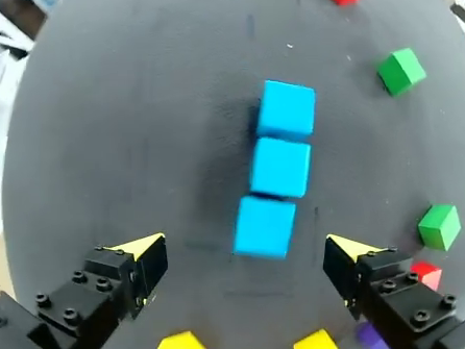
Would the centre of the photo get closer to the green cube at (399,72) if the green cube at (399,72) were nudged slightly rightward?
no

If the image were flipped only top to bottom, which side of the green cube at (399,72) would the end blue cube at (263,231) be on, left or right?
left

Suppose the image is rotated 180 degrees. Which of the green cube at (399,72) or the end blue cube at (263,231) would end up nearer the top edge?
the end blue cube

